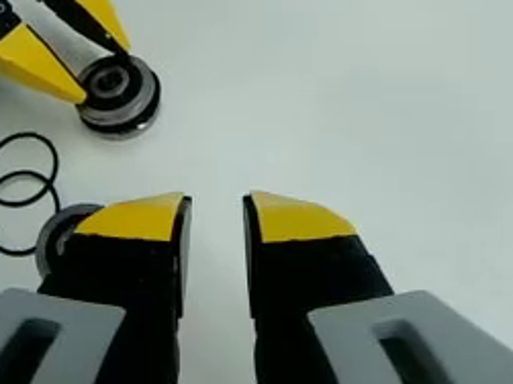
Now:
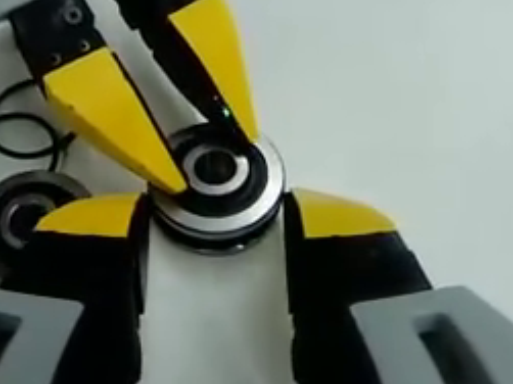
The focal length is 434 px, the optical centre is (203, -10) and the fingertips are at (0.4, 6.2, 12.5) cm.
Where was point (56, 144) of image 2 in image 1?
[48, 183]
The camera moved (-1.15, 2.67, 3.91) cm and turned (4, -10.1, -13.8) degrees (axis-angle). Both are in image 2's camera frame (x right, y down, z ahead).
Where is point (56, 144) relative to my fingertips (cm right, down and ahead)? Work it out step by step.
Same point in image 1: (48, 183)
Lens distortion: too large to triangulate
Estimated depth ≈ 15.0 cm
Right of the camera ≈ -5.6 cm
Down from the camera ≈ 5.8 cm
Offset = (right, down, depth) − fingertips = (-5.6, 5.8, 15.0) − (0.4, 6.2, 12.5) = (-6.0, -0.4, 2.5) cm
Between the fingers? no
